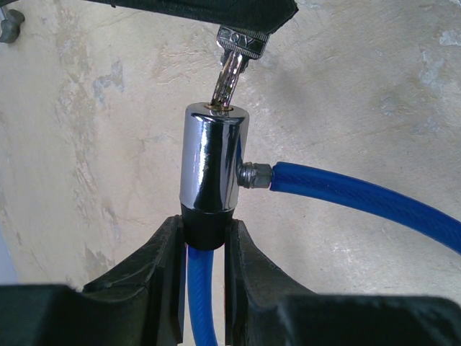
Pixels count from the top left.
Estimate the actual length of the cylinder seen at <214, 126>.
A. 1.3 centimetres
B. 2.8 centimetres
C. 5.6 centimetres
C.
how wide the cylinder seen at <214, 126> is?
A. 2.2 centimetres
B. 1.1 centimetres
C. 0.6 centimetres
A.
